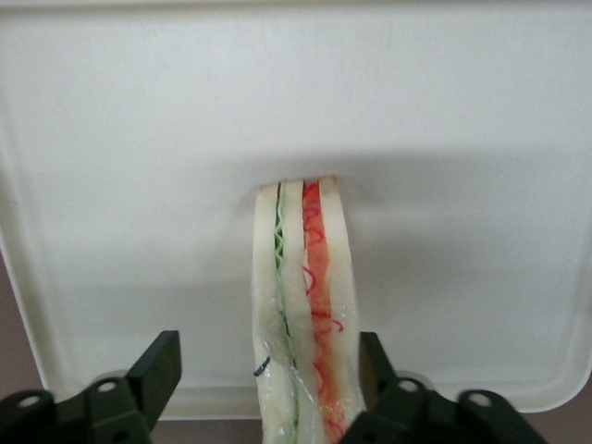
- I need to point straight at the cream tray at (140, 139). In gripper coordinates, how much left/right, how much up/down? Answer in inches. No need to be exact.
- 3 inches left / 4 inches up.
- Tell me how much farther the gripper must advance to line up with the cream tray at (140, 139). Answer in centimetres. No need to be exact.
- Approx. 6 centimetres.
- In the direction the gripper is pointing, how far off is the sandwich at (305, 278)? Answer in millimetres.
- Approx. 20 millimetres.
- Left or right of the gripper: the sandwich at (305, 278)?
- Right.
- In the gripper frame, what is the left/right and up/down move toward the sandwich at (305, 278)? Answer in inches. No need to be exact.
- 1 inch right / 1 inch up.
